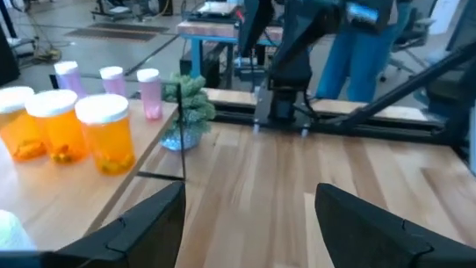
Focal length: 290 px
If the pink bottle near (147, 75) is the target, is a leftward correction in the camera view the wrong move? no
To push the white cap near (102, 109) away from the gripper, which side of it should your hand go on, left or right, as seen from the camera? right
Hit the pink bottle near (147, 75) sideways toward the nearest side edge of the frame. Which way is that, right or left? left
